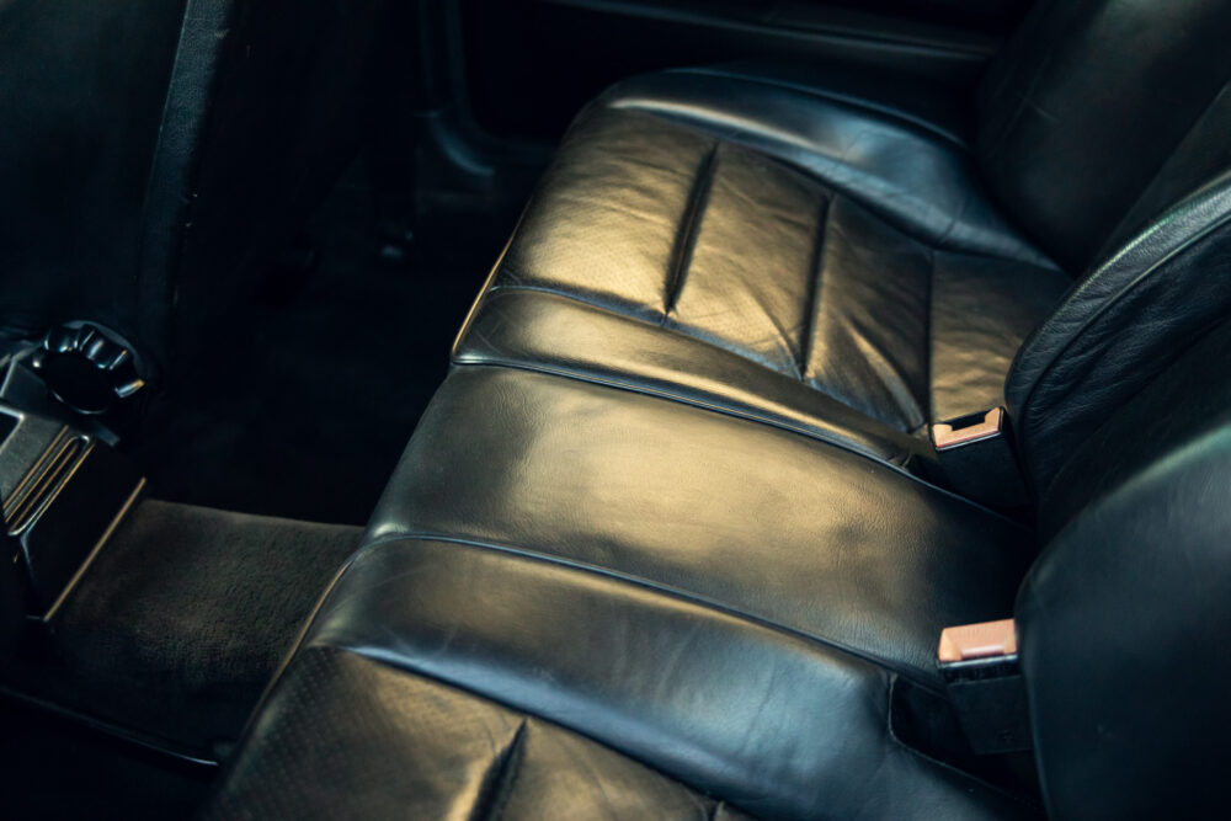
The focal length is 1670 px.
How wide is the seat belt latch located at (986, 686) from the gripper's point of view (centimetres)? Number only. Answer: 4.7
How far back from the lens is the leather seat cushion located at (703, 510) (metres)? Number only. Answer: 1.155
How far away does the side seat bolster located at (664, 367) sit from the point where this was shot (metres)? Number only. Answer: 1.282
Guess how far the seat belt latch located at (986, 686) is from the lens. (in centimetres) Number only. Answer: 103.4
